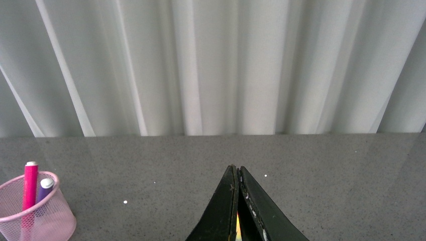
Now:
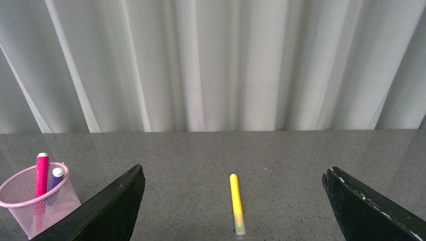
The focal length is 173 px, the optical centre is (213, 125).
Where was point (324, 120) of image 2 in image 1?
[325, 124]
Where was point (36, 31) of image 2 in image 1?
[27, 31]
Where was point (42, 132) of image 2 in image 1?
[35, 136]
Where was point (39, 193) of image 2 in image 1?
[27, 204]
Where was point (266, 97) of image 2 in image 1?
[266, 100]
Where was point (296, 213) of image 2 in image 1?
[297, 223]
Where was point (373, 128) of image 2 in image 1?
[374, 132]
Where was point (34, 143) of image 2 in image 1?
[26, 148]
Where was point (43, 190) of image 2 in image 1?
[31, 201]
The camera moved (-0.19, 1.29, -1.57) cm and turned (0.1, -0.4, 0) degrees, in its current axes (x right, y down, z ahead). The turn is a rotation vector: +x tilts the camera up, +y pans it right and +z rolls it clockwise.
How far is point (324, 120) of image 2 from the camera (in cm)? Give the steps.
In image 1: (325, 124)
Lens distortion: small
Without the rotation = (325, 124) rotated by (-0.1, 0.4, 0) degrees = (327, 124)
Parallax in y = 124 - 120 = 4 px, too small to triangulate
Depth: about 58.2 cm
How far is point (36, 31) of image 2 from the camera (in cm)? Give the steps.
In image 1: (27, 31)
Lens distortion: too large to triangulate
Depth: about 45.0 cm
